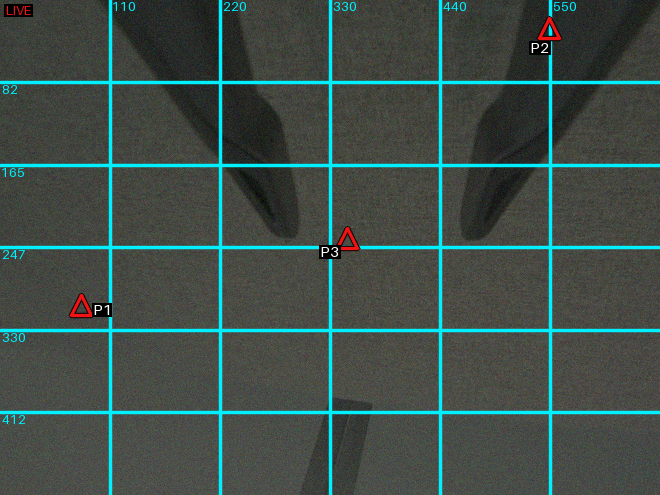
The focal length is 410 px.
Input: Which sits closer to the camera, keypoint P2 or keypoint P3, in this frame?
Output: keypoint P2
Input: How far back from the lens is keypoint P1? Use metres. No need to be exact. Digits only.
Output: 0.34
